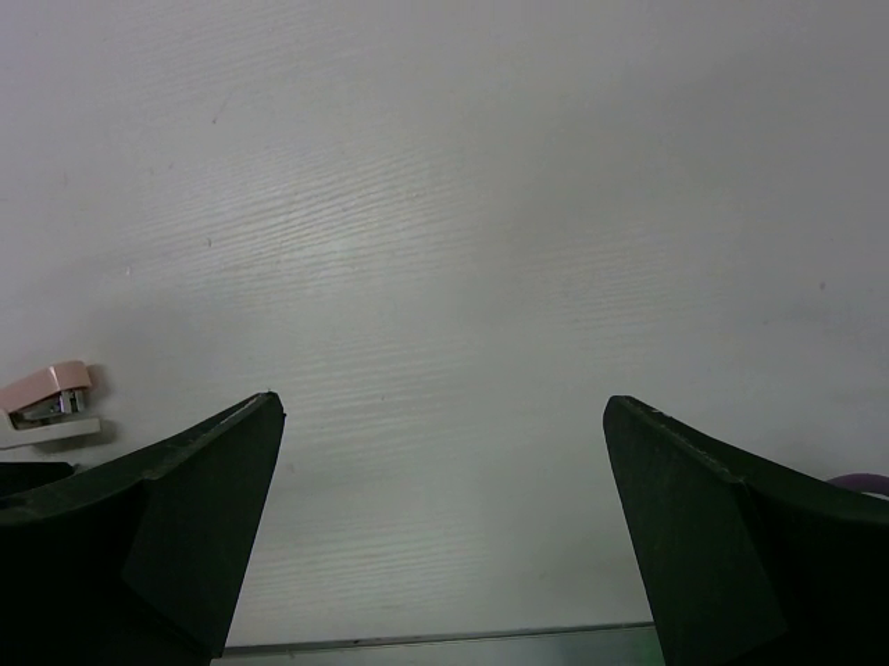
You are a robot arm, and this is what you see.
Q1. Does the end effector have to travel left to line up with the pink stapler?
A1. yes

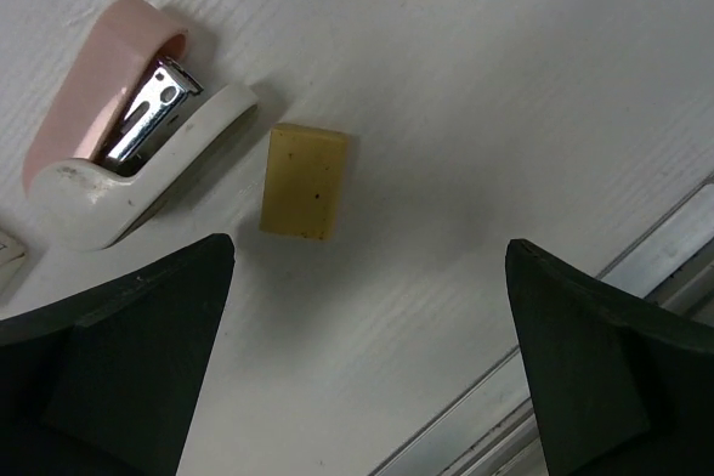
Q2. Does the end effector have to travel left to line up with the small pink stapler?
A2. yes

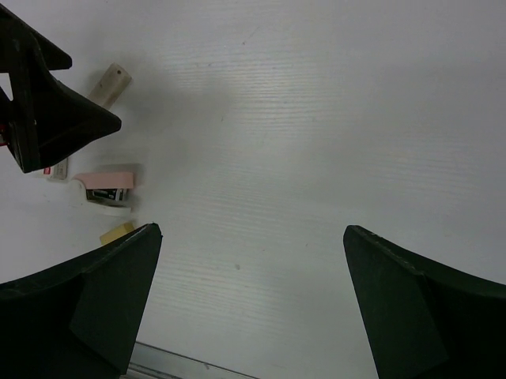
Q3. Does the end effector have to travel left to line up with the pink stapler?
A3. yes

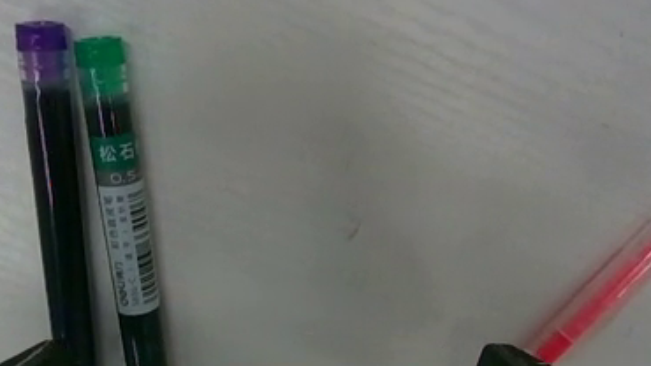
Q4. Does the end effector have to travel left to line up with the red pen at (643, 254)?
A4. no

